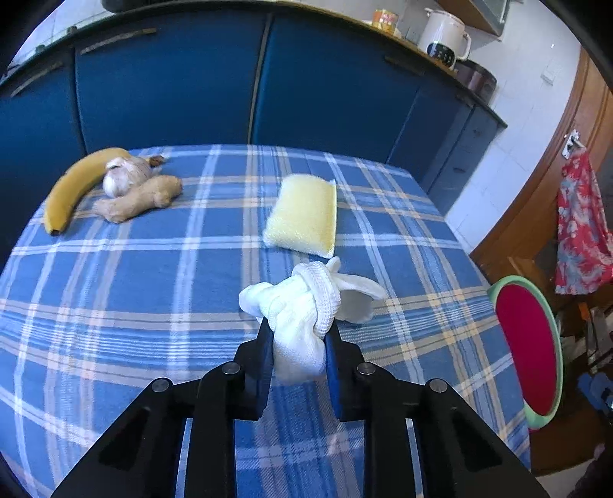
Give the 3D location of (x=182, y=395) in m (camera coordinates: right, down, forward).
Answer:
(-0.041, 0.046, 0.065)

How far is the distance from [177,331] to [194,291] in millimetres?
30

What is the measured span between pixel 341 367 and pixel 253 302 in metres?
0.067

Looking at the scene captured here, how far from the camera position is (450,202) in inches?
45.84

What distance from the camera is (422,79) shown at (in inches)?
18.26

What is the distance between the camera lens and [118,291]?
131 mm

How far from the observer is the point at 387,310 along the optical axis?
0.168 m

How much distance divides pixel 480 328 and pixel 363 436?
15.7 centimetres

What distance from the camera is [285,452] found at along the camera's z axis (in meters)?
0.097

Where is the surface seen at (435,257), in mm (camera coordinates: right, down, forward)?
(140, -5, 218)

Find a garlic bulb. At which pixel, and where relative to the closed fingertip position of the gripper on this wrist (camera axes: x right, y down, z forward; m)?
(122, 174), offset (-0.171, -0.119, 0.036)

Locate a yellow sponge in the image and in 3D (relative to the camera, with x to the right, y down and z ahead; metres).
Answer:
(304,214), at (0.003, -0.037, 0.184)

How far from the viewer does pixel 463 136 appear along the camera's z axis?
0.732 metres

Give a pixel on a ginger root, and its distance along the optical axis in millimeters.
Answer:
(139,199), 167 millimeters

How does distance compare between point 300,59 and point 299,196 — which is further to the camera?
point 300,59

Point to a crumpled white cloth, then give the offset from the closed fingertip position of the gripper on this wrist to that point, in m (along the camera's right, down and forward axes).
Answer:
[302, 305], offset (0.001, -0.016, -0.028)

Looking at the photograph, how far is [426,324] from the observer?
0.167 m

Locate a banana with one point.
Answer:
[76,184]

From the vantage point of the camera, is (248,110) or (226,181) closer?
(226,181)

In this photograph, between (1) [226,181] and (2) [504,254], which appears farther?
(2) [504,254]

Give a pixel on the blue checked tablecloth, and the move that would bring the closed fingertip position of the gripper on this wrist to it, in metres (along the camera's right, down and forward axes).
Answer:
(153, 269), offset (-0.108, -0.030, 0.019)

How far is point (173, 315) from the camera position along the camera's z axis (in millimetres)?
133

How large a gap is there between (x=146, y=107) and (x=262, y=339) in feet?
1.570
